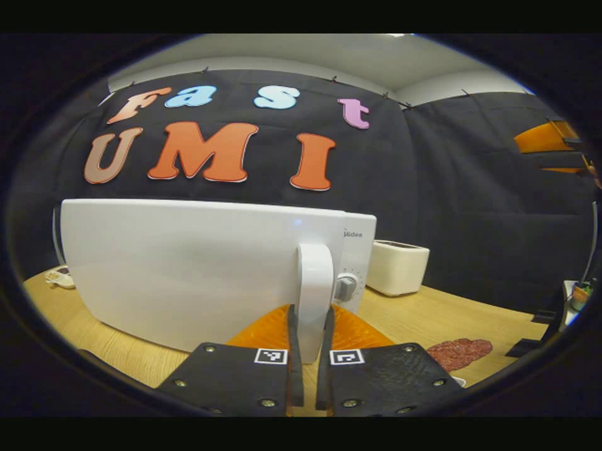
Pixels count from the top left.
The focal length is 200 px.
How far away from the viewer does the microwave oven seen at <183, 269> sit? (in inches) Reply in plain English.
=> From the viewpoint of this photo, the microwave oven seen at <183, 269> is 5.0 in away.
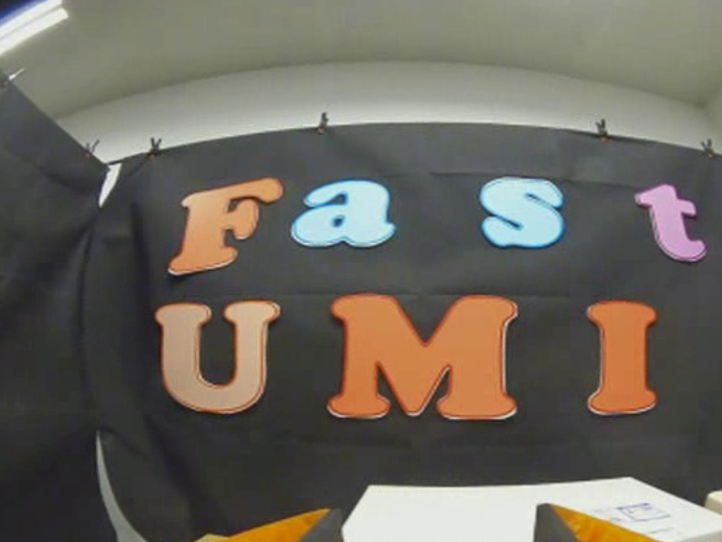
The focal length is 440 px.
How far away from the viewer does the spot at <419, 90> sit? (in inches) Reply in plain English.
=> From the viewpoint of this photo, the spot at <419, 90> is 38.9 in away.
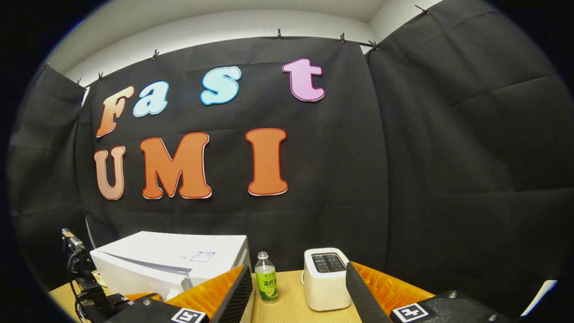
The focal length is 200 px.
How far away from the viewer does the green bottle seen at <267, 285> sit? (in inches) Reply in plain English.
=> From the viewpoint of this photo, the green bottle seen at <267, 285> is 17.8 in away.
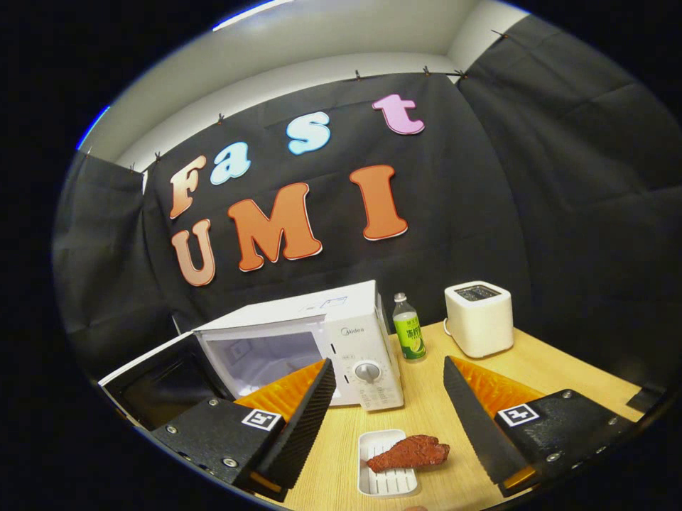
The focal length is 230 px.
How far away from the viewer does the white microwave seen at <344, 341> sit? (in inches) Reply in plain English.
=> From the viewpoint of this photo, the white microwave seen at <344, 341> is 12.8 in away.
